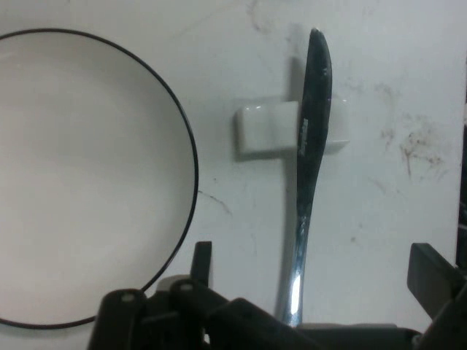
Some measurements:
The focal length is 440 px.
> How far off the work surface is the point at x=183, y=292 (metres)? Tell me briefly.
It's 0.168 m up.
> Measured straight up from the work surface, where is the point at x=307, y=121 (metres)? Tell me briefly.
It's 0.019 m up.
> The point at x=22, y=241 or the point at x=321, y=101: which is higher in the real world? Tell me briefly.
The point at x=321, y=101 is higher.
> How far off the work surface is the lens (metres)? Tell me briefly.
The camera is at 0.297 m.
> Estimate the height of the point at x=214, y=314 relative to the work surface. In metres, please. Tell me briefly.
It's 0.182 m up.
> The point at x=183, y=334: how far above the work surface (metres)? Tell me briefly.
It's 0.168 m up.
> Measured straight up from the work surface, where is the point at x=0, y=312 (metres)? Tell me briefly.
Its height is 0.022 m.
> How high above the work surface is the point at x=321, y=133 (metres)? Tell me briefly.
It's 0.019 m up.
